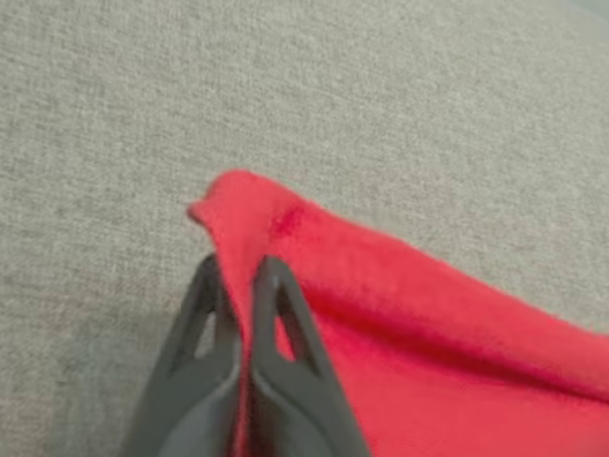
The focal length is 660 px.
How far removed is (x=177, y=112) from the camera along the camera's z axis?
6.54 inches

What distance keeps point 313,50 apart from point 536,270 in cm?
9.8

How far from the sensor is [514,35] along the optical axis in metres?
0.30

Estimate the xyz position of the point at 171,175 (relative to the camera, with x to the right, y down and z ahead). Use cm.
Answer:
(-3.2, -1.3, 15.6)

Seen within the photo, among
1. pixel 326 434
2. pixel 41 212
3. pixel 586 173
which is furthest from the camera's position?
pixel 586 173

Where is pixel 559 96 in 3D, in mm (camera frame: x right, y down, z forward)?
(104, -55, 287)

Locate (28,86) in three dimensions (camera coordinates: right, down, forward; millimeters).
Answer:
(-63, -33, 145)

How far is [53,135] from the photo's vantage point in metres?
0.14

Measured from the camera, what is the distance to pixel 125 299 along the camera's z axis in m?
0.14

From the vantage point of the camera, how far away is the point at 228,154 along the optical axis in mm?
169

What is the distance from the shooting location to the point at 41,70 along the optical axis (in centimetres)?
14.9

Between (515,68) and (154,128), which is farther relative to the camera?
(515,68)

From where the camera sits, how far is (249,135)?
0.578 ft

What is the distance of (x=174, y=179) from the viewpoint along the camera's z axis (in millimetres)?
156

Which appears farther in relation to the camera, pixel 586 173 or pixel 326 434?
pixel 586 173

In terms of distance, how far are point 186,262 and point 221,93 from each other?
0.05 meters

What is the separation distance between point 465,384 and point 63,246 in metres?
0.10

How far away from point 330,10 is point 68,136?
11.5 cm

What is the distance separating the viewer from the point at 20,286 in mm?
124

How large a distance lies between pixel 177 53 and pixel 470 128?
109 mm

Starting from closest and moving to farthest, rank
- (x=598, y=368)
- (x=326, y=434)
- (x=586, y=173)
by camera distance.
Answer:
(x=326, y=434) < (x=598, y=368) < (x=586, y=173)

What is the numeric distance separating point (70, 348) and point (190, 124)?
2.66 inches
